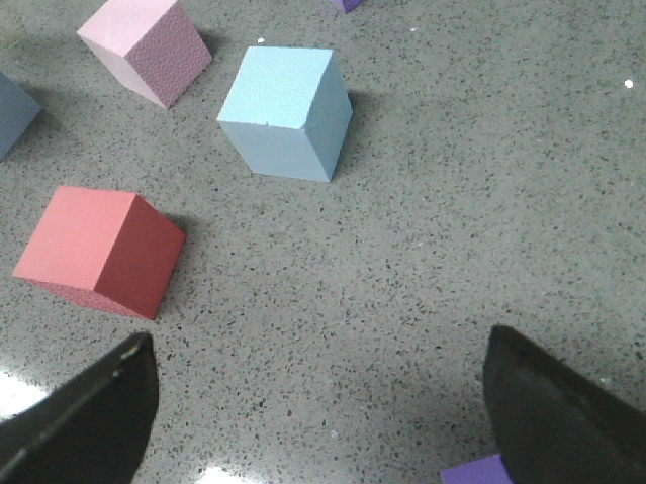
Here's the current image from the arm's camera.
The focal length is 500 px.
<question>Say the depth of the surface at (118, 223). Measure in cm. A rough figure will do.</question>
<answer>29 centimetres.</answer>
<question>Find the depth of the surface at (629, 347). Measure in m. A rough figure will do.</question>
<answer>0.25 metres.</answer>
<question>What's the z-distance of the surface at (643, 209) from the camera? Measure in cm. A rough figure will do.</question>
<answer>27 centimetres.</answer>
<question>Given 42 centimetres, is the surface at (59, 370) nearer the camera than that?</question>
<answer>Yep.</answer>
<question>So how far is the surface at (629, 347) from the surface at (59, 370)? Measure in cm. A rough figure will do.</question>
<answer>33 centimetres.</answer>
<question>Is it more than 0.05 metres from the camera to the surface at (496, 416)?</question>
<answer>Yep.</answer>
